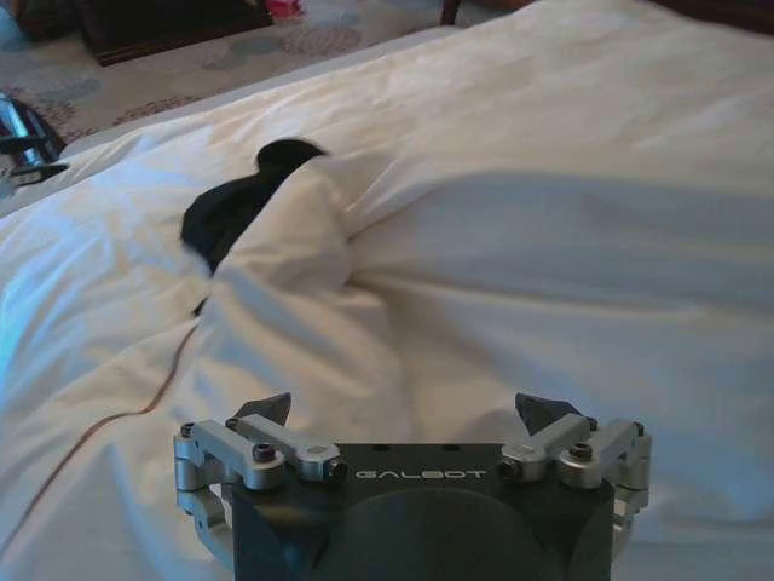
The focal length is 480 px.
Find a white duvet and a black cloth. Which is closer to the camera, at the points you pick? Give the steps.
White duvet: pixel (536, 214), depth ≈ 34.5 cm
Black cloth: pixel (224, 211), depth ≈ 66.0 cm
Compare the depths: 34.5 < 66.0
Answer: white duvet
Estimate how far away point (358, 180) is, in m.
0.419
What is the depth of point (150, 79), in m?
2.615
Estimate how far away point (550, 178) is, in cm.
34.2
